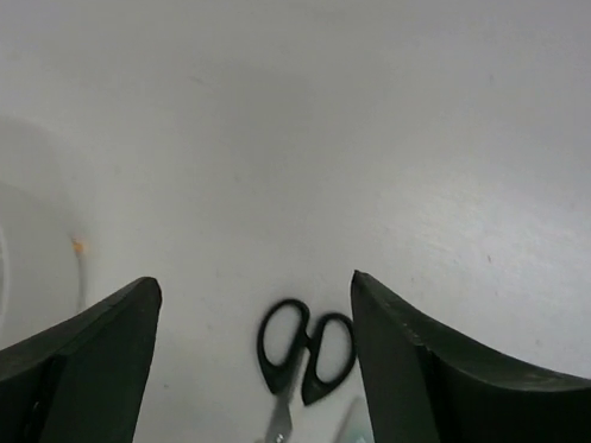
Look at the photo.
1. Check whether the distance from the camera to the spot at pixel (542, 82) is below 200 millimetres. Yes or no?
no
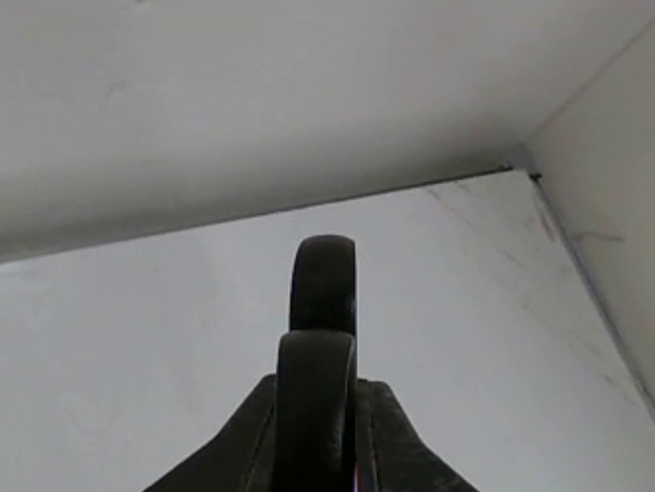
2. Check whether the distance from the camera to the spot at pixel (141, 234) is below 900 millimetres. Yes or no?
yes
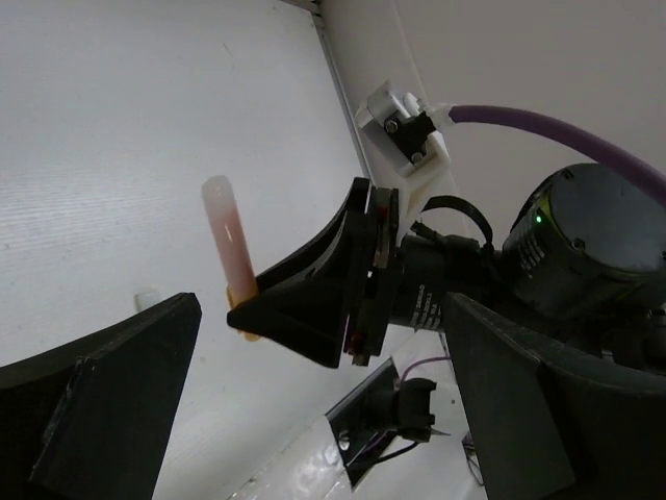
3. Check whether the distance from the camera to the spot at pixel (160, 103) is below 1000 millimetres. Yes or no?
yes
